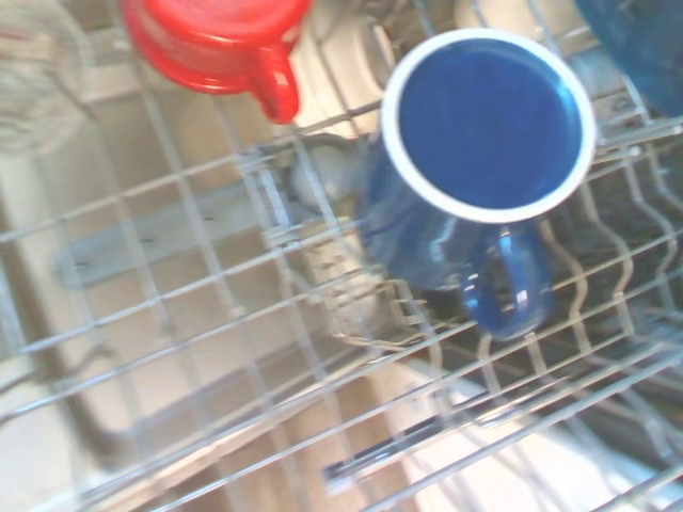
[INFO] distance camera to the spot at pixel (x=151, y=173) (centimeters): 61.7
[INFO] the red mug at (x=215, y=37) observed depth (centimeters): 25.5
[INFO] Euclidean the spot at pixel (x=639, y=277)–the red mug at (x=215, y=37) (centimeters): 30.5
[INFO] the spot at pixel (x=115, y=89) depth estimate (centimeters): 60.7
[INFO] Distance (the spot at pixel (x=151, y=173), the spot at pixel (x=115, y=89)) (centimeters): 8.4
